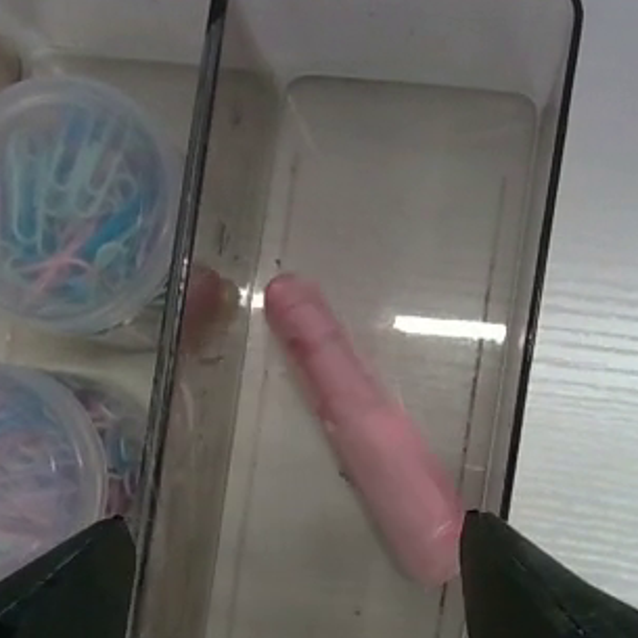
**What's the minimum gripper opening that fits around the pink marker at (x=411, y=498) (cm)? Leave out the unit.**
2.2

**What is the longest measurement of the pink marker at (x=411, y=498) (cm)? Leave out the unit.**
9.5

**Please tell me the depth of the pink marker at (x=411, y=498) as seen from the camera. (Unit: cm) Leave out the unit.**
22.0

